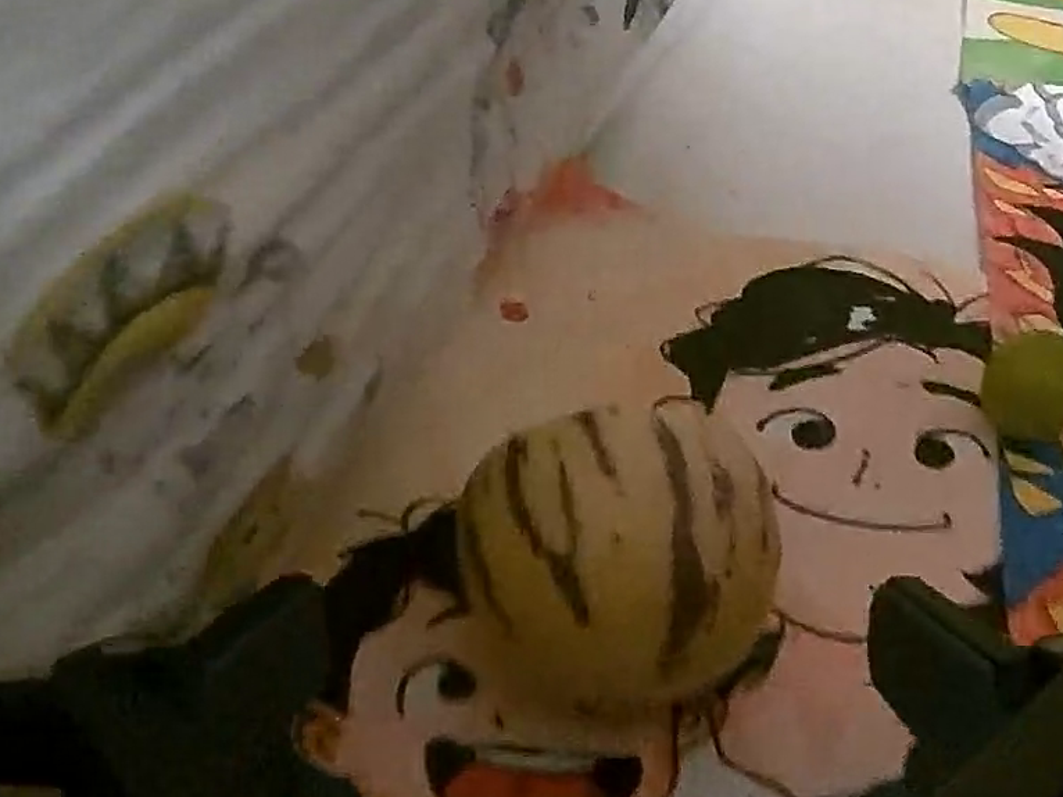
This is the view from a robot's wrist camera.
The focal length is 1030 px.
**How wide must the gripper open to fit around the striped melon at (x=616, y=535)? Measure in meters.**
~0.049 meters

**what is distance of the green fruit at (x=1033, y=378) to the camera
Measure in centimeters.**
~21.5 centimeters

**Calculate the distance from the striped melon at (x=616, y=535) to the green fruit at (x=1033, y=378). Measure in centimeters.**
~11.8 centimeters

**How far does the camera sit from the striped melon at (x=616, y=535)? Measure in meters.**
~0.147 meters

